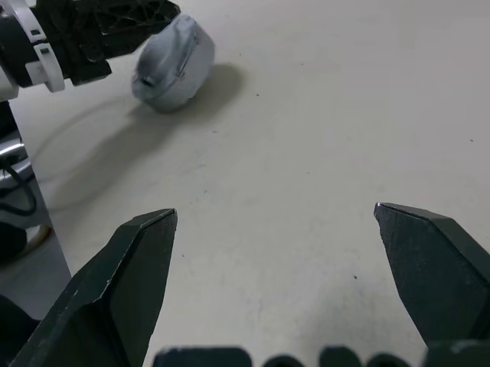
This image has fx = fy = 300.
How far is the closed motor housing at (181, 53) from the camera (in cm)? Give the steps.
Actual size ≈ 8.1 cm
Opposite edges: (147, 103), (200, 26)
Size in the image = √((200 - 147)² + (103 - 26)²) = 93 px
Distance = focal length · actual size / size in the image = 300 · 8.1 / 93 = 26.1 cm
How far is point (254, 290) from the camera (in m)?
0.16
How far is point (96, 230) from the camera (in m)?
0.21
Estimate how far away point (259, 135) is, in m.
0.23
